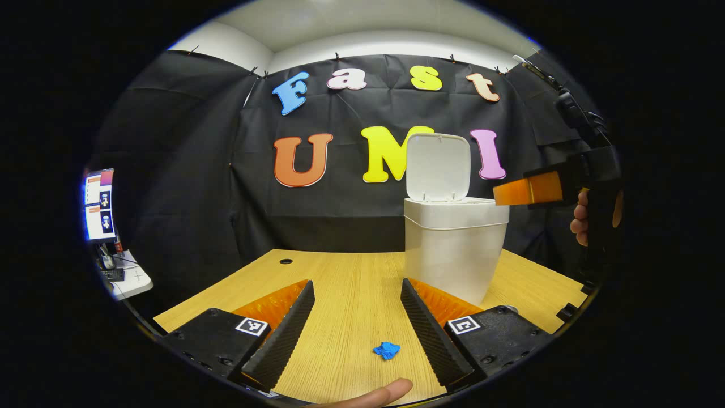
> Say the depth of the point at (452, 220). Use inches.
9.8
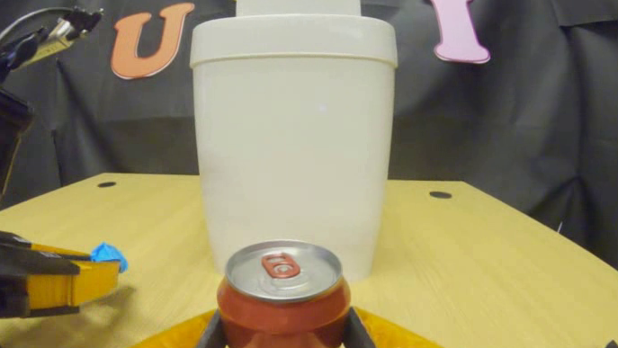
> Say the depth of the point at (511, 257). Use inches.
12.5
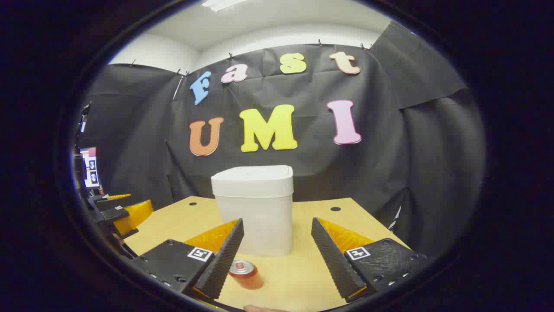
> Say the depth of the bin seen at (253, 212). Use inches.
11.9
